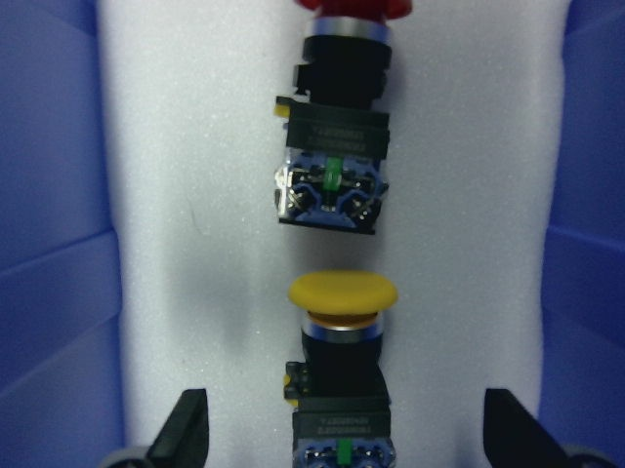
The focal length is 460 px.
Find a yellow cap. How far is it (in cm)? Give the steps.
Position in the image: (330, 292)
Edges: (289, 292), (396, 292)
Span in the image = 396 - 289 = 107 px
True span ≈ 4.1 cm
Depth = focal length * true span / span in the image = 460 * 4.1 / 107 = 17.6 cm
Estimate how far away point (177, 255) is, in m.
0.188
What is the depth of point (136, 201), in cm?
18.7
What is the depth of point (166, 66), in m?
0.177
